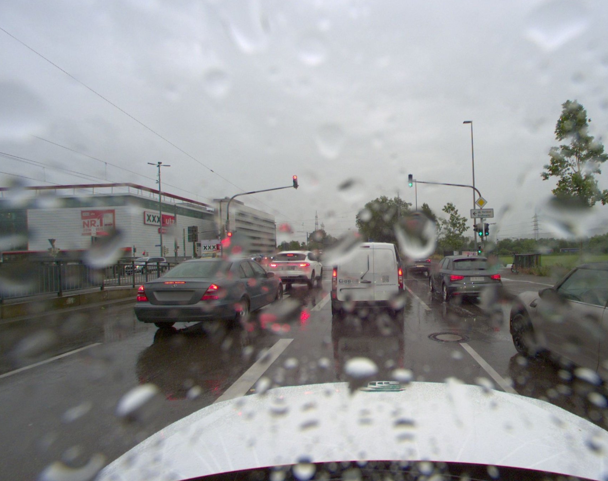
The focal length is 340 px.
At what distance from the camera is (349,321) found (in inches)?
296

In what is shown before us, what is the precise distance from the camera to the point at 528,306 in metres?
4.23

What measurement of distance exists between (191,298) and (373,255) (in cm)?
371

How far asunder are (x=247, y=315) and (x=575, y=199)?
1658 cm

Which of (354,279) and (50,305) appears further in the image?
(50,305)

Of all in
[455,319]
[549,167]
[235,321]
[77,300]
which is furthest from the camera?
[549,167]

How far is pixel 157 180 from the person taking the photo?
51.3 meters

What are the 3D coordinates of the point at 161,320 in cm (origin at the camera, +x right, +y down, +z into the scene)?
(-242, 140, 668)

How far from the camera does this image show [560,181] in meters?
14.9

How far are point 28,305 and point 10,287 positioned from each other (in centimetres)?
54

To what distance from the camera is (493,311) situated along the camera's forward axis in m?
8.69

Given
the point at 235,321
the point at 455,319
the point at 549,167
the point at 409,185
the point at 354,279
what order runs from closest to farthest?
the point at 235,321 < the point at 354,279 < the point at 455,319 < the point at 549,167 < the point at 409,185

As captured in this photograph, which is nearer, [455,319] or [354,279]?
[354,279]

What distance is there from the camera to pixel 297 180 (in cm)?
2365

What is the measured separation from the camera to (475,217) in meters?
21.2

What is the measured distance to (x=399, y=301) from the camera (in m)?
7.46

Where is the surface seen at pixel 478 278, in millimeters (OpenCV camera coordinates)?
(4911, 1047, 8913)

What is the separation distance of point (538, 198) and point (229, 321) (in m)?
20.8

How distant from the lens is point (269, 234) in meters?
14.7

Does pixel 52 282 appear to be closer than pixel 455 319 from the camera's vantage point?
No

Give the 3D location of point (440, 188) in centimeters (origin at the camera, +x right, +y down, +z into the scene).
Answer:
(932, -348, 2213)

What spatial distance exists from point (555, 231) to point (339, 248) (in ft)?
60.5

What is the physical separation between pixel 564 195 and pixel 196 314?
54.8 ft
